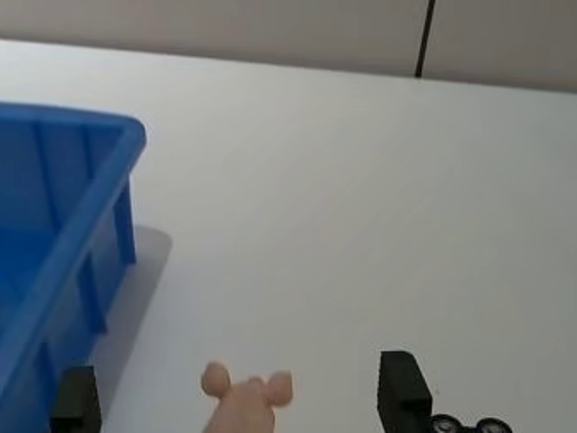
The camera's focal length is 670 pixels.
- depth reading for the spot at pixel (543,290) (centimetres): 34.2
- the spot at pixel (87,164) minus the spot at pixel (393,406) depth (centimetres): 14.3
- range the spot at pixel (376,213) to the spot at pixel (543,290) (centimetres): 9.3
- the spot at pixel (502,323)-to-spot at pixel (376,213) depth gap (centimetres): 5.8
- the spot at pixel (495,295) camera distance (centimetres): 33.7
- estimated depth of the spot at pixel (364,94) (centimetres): 48.1
